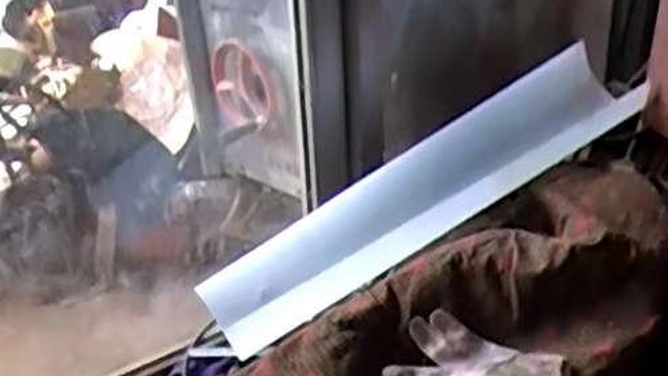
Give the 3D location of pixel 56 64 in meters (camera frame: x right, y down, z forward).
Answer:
(-0.786, -0.348, 2.303)

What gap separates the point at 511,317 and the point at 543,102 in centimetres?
32.6

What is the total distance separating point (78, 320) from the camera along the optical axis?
1.367 meters

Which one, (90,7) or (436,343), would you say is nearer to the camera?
(436,343)

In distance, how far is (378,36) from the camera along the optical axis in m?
1.155

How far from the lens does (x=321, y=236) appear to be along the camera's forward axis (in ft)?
3.504

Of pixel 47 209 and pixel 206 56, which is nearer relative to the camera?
pixel 47 209

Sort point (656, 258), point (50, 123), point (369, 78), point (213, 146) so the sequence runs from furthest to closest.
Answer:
point (50, 123) > point (213, 146) > point (369, 78) > point (656, 258)

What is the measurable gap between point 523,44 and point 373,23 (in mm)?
658

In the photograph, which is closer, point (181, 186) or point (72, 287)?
point (72, 287)

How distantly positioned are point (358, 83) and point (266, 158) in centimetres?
40.2

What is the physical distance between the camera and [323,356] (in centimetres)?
90.6

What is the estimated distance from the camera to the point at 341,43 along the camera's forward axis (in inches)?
44.16

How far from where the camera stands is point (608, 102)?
106.9 cm

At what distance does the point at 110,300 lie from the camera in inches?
55.12

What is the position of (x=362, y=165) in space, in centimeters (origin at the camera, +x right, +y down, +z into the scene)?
(4.2, -3.3, 119.8)

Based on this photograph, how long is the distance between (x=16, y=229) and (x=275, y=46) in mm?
563

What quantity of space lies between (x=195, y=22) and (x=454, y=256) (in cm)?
76.7

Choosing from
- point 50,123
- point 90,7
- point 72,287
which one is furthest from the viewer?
point 90,7

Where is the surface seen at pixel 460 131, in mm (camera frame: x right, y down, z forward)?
(170, -76, 1107)

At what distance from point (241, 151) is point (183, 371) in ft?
1.798

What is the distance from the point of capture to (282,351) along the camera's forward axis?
923mm

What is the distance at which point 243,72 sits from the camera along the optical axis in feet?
4.701
